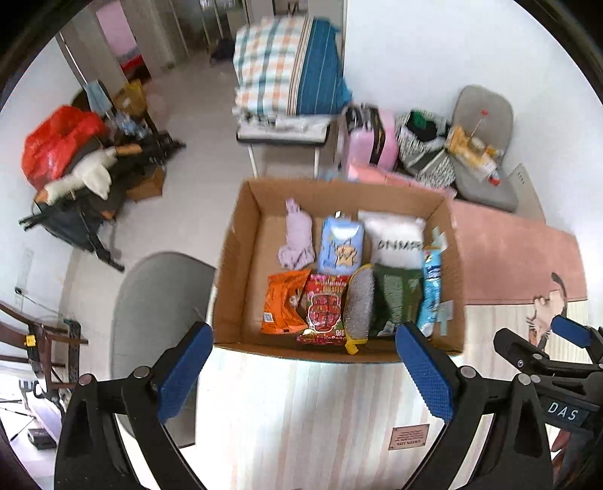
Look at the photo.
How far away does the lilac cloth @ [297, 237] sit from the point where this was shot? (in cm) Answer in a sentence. The estimated depth of the lilac cloth @ [297, 237] from the camera is 38.4cm.
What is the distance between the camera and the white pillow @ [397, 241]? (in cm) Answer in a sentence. The white pillow @ [397, 241] sits 35.1cm from the camera.
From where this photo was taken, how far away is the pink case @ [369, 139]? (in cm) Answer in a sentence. The distance between the lens and the pink case @ [369, 139] is 87.3cm.
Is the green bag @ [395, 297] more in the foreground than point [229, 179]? yes
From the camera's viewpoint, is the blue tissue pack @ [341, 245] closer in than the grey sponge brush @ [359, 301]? no
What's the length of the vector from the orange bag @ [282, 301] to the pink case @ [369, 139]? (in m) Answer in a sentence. A string stretched from the orange bag @ [282, 301] to the pink case @ [369, 139] would measure 0.844m.
